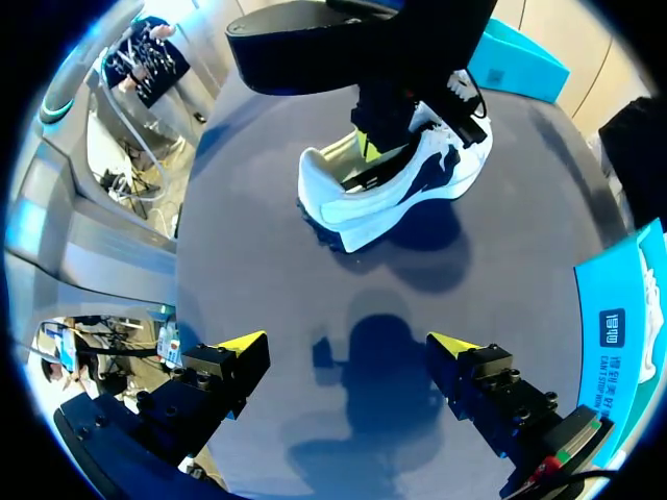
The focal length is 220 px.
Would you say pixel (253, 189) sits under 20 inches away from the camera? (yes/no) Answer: yes
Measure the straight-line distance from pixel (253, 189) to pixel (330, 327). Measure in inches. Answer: around 9.1 inches
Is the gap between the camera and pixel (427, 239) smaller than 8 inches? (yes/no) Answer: no
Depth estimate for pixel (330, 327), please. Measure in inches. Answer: around 9.4 inches
